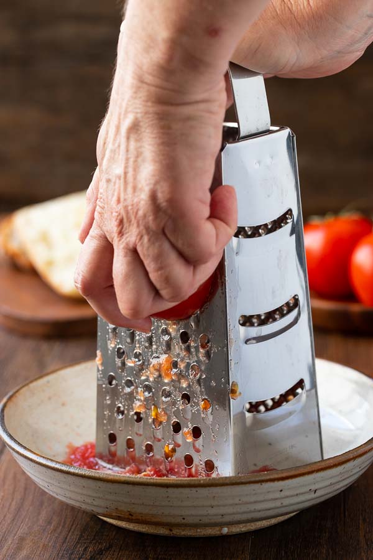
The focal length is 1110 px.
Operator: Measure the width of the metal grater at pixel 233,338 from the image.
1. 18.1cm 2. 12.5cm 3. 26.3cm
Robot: 2.
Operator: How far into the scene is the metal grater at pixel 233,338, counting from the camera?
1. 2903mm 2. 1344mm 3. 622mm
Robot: 3.
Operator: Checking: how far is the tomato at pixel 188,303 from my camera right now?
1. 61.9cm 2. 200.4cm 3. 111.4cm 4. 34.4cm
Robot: 1.
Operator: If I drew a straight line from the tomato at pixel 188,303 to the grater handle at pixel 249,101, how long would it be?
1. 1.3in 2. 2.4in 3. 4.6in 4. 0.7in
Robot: 3.
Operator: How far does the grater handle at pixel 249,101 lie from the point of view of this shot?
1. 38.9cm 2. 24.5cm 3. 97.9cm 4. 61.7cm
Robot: 4.
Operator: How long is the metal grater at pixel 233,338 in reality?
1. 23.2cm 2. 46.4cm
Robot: 1.
